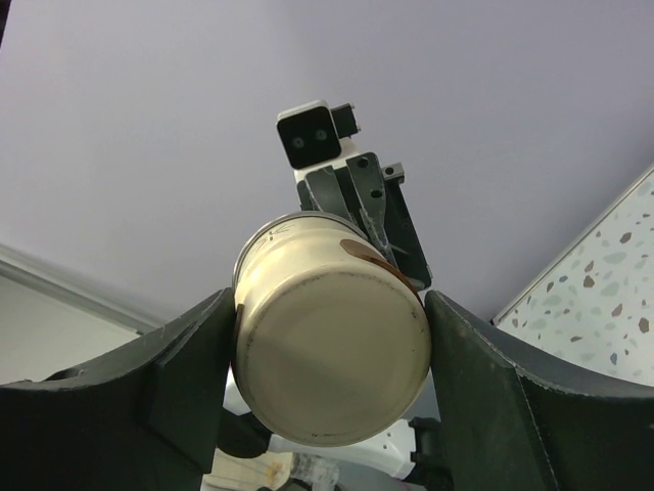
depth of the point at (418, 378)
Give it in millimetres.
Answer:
About 132 mm from the camera.
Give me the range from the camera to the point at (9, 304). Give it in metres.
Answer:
Somewhere near 2.325 m.
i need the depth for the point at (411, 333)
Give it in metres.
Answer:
About 0.127 m.
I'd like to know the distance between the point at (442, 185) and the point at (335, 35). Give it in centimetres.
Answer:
My estimate is 28.5 cm.
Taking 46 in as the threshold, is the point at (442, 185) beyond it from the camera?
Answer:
No
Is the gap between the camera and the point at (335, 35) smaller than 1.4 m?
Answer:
Yes
